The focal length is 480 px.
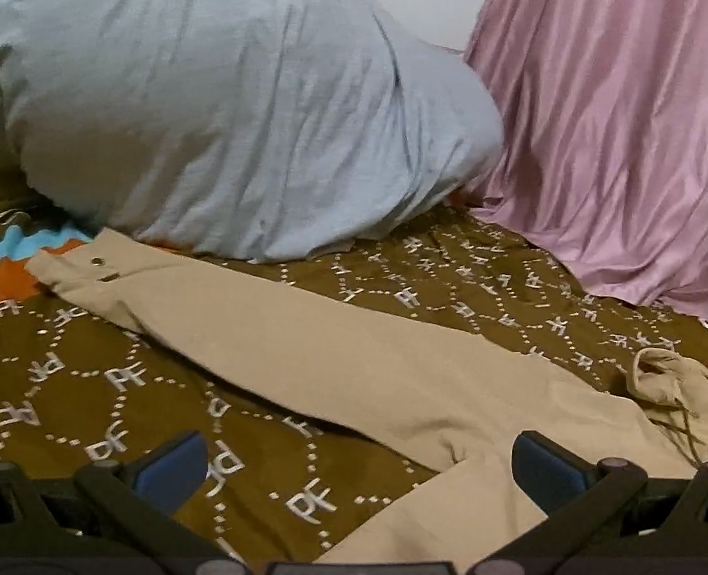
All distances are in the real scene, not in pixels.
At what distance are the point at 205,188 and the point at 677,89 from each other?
966 millimetres

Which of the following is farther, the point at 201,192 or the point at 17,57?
the point at 201,192

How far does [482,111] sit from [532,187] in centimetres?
34.4

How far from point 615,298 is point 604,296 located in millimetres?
26

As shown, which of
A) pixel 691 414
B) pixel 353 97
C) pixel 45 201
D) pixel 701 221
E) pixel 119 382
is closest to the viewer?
pixel 119 382

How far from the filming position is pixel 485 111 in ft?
2.805

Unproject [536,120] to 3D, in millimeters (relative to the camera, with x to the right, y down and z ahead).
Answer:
(442, -412, 1053)

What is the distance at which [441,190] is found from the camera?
738 mm

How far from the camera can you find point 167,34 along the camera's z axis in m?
0.406

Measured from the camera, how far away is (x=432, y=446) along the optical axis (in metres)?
0.336

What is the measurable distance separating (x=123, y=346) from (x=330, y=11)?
1.688 feet

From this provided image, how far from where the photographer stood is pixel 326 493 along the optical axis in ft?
0.938

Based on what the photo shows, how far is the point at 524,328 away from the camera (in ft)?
1.920

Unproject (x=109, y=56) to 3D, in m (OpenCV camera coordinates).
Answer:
(-0.235, -0.227, 0.377)

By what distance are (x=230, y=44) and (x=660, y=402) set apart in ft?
1.997

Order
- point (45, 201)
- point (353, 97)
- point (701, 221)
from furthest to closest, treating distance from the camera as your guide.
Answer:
point (701, 221)
point (353, 97)
point (45, 201)

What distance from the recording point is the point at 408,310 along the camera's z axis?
1.780ft

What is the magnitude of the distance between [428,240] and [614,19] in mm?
776

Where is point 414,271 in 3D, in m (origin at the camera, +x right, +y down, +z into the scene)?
(0.084, -0.023, 0.665)

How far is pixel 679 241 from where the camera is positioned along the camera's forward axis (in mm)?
868

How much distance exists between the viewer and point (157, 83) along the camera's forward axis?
0.418 meters

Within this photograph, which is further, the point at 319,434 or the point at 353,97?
the point at 353,97

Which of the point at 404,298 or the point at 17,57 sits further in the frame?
the point at 404,298
